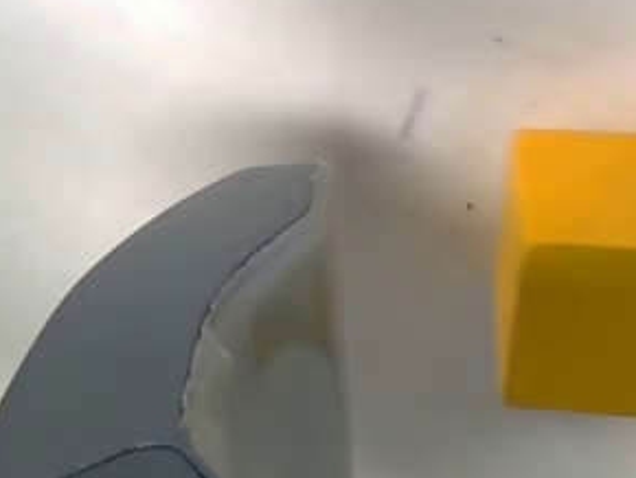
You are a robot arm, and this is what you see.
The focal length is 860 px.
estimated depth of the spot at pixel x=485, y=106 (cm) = 17.3
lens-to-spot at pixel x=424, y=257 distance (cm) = 19.7
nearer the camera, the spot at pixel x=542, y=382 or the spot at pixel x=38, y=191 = spot at pixel x=542, y=382
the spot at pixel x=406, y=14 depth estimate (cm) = 16.4
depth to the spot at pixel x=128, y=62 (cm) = 17.7
